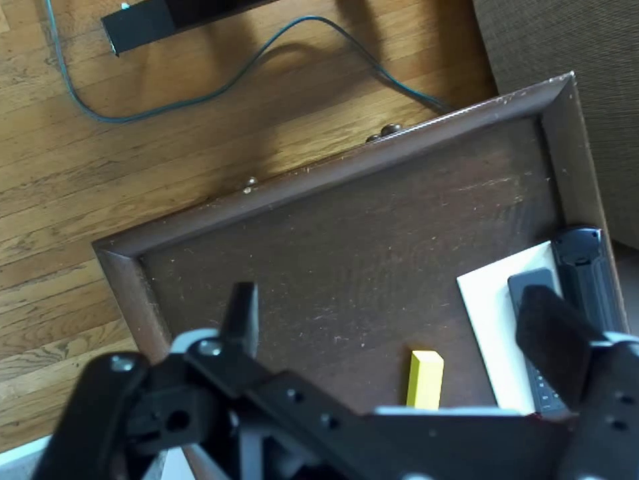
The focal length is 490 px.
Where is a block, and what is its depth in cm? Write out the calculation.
Location: (425, 379)
Edges: (408, 377), (443, 381)
Size in pixels = √((443 − 408)² + (381 − 377)²) = 35 px
Physical size ≈ 3.6 cm
Depth = focal length × physical size ÷ size in pixels = 490 × 3.6 ÷ 35 = 50.4 cm
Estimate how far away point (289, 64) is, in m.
1.116
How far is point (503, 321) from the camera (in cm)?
54.8
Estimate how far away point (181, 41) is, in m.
1.086
